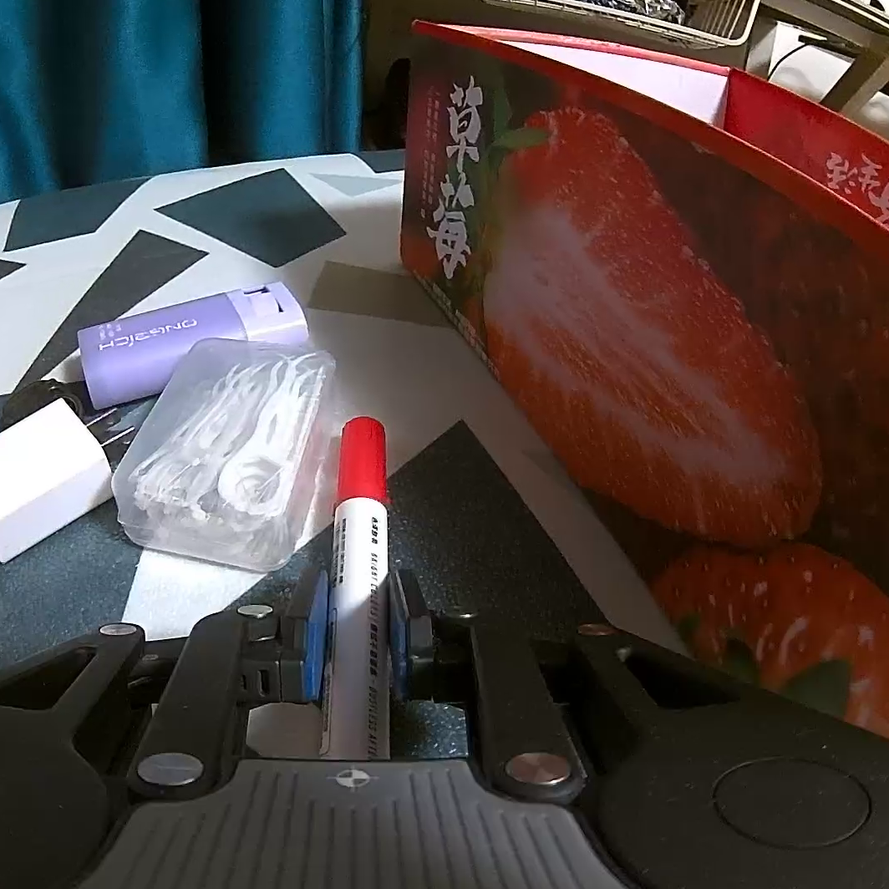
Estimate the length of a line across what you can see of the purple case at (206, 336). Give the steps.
Physical span ≈ 8.9 cm
Opposite edges: (84, 372), (302, 308)
Apparent span = √((302 − 84)² + (372 − 308)²) = 227 px
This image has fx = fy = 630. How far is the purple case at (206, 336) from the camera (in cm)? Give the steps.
Distance = focal length × physical span / apparent span = 630 × 8.9 / 227 = 24.7 cm
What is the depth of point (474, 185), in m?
0.229
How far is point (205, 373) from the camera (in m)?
0.208
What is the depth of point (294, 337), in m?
0.241
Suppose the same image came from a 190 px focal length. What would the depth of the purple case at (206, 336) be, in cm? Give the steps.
Distance = focal length × physical span / apparent span = 190 × 8.9 / 227 = 7.4 cm
